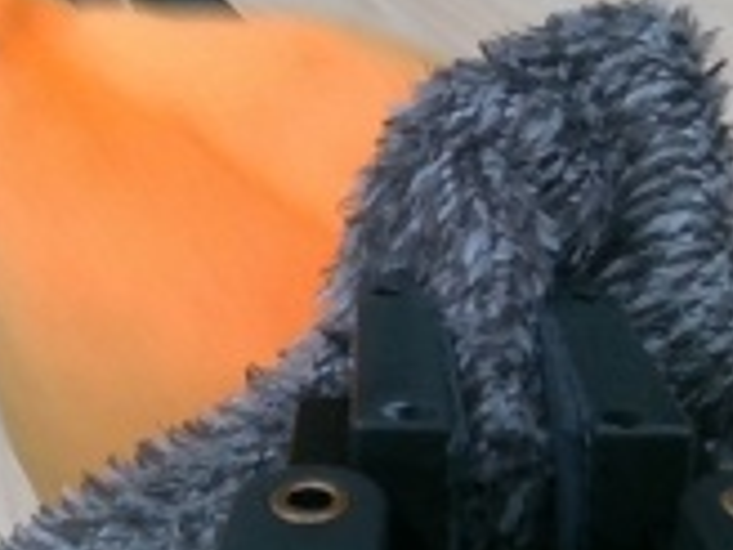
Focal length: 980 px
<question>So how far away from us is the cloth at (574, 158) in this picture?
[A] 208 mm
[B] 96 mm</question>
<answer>[B] 96 mm</answer>
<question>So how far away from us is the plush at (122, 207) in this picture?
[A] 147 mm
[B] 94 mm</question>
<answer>[A] 147 mm</answer>
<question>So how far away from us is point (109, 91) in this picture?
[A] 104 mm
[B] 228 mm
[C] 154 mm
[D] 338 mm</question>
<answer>[C] 154 mm</answer>
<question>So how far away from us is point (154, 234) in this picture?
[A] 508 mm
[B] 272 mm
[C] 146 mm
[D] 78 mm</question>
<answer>[C] 146 mm</answer>
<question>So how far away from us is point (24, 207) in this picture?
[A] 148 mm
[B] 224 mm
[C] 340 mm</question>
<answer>[A] 148 mm</answer>
